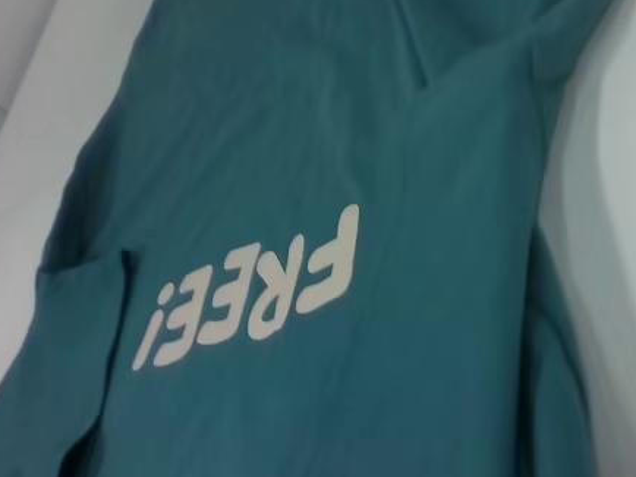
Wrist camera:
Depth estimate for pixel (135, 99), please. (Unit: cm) 72.1 cm
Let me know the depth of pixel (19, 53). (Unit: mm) 1171 mm
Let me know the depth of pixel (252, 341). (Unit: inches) 15.8 in
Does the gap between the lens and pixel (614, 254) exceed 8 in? yes
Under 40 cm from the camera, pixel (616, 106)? yes
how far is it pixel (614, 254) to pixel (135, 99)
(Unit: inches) 20.5 in
